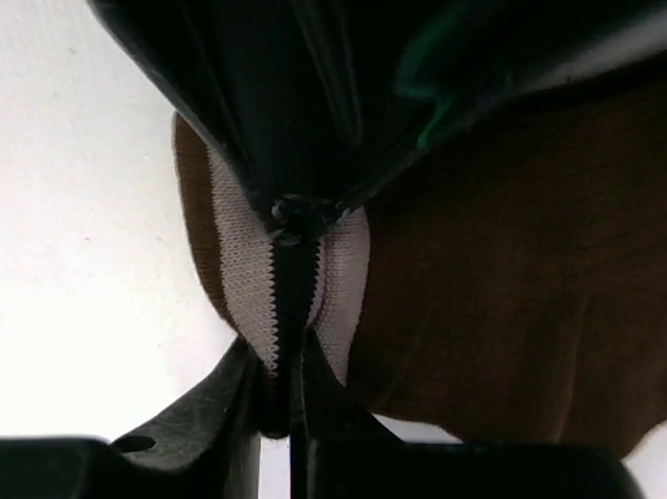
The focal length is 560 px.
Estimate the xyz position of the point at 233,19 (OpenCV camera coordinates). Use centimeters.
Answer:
(-1.4, -3.1, 7.5)

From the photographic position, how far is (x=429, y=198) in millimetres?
136

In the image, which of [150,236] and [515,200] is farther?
[150,236]

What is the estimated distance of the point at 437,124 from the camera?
0.085 meters

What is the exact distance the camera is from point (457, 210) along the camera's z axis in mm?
136

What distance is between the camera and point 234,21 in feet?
0.247

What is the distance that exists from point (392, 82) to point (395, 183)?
0.183 ft

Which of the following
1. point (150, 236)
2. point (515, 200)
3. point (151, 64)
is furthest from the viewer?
point (150, 236)

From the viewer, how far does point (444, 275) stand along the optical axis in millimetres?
140

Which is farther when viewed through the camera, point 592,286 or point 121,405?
point 121,405

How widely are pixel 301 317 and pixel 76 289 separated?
0.083 metres

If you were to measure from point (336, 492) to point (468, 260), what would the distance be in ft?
0.368

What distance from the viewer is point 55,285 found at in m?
0.167

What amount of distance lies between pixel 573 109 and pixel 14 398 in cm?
19.1

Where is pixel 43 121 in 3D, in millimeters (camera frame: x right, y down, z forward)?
(-83, -36, 154)

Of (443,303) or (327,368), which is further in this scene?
(443,303)

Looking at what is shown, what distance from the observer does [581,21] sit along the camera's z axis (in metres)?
0.066

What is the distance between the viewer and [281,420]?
0.125 m

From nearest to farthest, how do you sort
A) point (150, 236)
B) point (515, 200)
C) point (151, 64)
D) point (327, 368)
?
point (151, 64)
point (327, 368)
point (515, 200)
point (150, 236)

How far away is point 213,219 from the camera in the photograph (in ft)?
0.420

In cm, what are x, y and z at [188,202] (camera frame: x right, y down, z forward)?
(-3.6, -1.2, 13.6)

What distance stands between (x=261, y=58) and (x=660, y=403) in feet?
0.429

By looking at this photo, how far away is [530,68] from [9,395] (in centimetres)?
19.0
